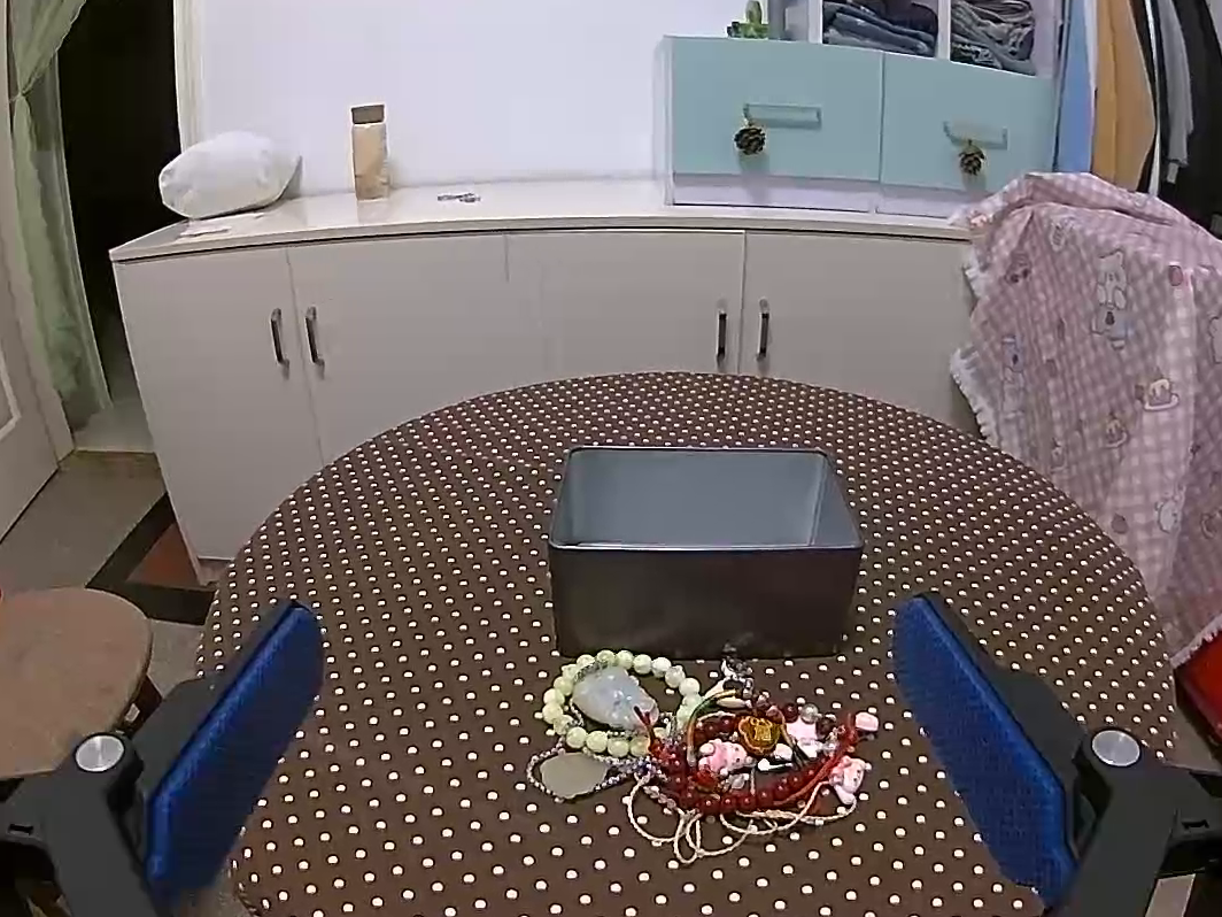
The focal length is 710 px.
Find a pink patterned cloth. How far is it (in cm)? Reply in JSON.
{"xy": [1167, 370], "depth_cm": 66.6}
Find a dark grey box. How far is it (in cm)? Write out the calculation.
Position in the image: (675, 552)
Endpoints: (550, 552), (860, 555)
Apparent size = sqrt((860 - 550)^2 + (555 - 552)^2) = 310 px
Actual size ≈ 13.6 cm
Distance = focal length * actual size / apparent size = 710 * 13.6 / 310 = 31.1 cm
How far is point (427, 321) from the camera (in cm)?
112.2
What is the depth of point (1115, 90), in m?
0.944
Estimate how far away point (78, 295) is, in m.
1.927
